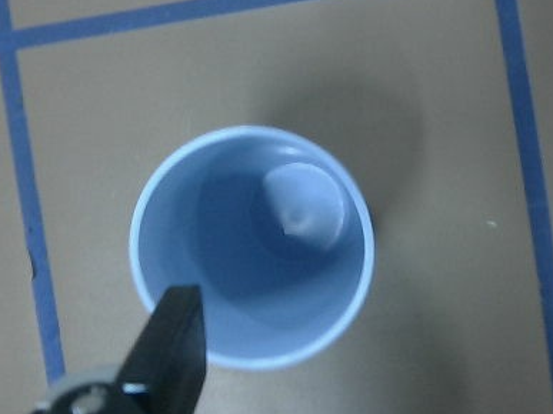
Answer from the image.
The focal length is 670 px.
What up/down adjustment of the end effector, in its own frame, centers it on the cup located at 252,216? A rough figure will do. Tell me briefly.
Go 3 cm down.
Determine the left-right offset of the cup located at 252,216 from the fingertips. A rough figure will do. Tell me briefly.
6 cm to the left, approximately.
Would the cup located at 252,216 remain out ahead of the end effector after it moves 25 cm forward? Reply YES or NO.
NO.
